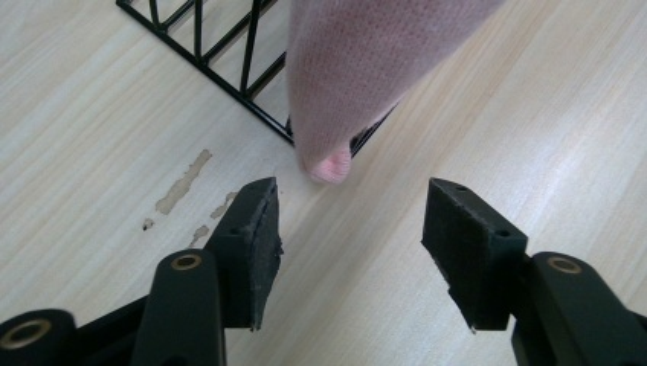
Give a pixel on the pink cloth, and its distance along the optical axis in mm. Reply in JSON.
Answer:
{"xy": [366, 69], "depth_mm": 82}

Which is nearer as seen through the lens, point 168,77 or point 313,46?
point 313,46

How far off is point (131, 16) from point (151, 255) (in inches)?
5.38

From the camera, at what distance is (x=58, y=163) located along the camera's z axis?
17.0 cm

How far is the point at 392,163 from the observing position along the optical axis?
0.173 m

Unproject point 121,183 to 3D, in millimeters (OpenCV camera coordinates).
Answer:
(-103, 0, 168)

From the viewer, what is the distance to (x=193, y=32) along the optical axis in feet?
0.616

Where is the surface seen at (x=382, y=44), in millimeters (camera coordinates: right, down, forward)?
(13, -32, 76)

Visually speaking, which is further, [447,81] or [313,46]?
[447,81]

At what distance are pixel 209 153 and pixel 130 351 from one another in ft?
0.407

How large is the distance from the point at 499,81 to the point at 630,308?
131mm

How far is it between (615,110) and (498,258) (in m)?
0.177

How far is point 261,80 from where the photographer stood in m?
0.177

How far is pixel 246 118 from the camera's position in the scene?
17.7 centimetres

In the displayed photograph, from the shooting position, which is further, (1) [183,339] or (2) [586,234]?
(2) [586,234]

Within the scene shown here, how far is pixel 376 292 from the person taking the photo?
0.160 meters

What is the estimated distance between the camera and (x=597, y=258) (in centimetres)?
16.5

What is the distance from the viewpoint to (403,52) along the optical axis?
0.076 metres
